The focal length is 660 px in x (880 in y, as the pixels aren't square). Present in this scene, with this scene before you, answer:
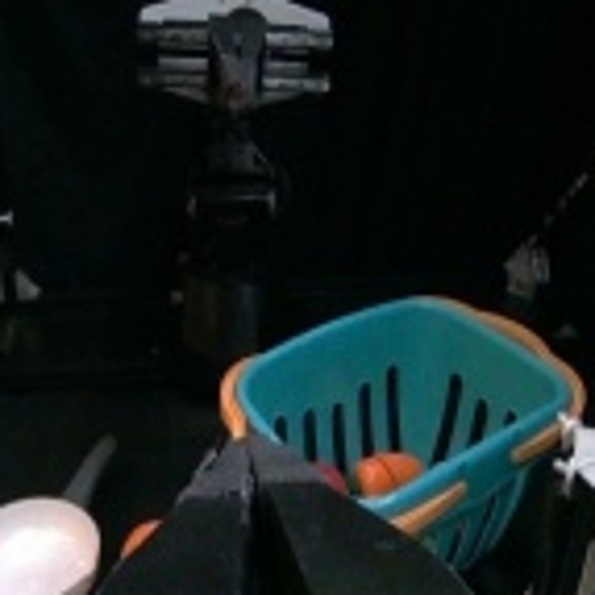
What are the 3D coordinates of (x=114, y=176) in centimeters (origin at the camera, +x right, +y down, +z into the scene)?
(-24.9, -12.3, 88.1)

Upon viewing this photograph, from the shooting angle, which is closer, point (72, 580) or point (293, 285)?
point (72, 580)

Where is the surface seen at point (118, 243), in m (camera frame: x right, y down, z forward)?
(-0.250, -0.057, 0.902)

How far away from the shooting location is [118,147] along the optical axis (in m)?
0.872

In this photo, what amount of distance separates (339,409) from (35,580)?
0.972 feet

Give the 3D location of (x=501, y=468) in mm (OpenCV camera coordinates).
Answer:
(147, 94, 489)

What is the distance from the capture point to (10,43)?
818 mm

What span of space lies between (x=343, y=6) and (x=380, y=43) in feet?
0.197

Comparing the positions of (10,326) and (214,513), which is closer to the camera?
(214,513)

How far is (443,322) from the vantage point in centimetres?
63.3

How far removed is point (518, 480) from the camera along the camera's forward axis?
0.523 m

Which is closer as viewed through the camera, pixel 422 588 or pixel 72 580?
pixel 422 588

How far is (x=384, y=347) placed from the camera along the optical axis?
0.640 metres

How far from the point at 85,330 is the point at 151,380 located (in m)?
0.153

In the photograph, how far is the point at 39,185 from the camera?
2.826ft

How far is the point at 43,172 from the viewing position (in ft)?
2.824

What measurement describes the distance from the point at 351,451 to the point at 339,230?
0.372m

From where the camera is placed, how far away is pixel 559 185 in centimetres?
94.6

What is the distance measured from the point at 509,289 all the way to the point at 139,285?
521 millimetres

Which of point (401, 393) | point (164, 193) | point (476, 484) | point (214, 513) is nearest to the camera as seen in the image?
point (214, 513)

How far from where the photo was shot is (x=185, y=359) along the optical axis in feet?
2.472

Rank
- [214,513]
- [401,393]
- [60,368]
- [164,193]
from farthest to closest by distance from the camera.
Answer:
[164,193]
[60,368]
[401,393]
[214,513]

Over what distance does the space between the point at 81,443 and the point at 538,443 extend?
17.96 inches
